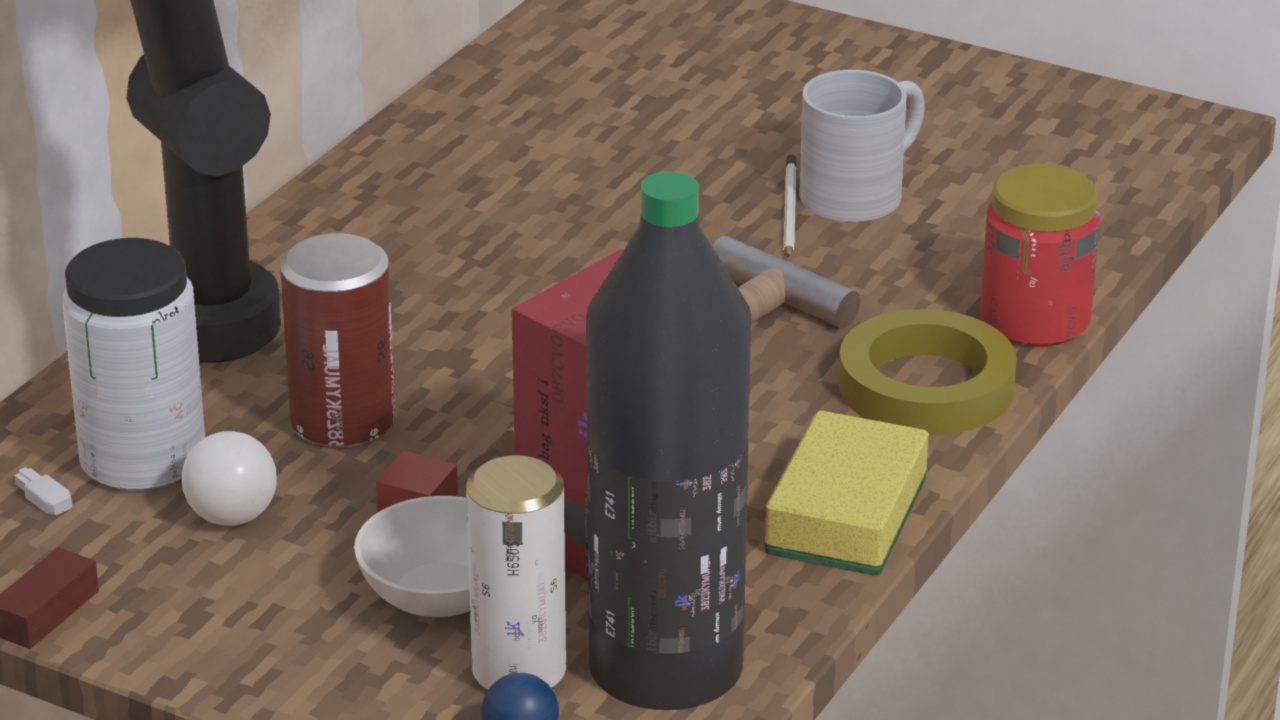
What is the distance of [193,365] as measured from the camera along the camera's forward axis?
2006mm

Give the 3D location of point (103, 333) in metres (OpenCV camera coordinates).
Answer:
(-0.318, -0.016, 1.962)

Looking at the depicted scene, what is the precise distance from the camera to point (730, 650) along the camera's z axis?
1848 mm

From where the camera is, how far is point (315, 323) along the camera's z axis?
6.613ft

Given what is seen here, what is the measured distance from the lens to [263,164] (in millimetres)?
2545

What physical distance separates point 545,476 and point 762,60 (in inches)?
30.78

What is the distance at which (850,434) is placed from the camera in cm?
201.8

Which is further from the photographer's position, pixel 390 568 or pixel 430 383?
pixel 430 383

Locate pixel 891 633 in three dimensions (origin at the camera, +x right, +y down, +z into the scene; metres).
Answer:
(0.218, 0.237, 2.867)

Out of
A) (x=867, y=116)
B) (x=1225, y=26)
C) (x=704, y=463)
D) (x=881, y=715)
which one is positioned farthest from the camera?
(x=881, y=715)

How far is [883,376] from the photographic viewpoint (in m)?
2.095

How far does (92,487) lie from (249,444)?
120 mm

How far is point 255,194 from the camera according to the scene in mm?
2546

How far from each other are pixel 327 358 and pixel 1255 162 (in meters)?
0.766

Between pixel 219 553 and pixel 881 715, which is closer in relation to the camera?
pixel 219 553

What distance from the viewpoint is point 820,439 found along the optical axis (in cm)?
201.3

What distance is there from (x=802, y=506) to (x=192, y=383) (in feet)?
1.244
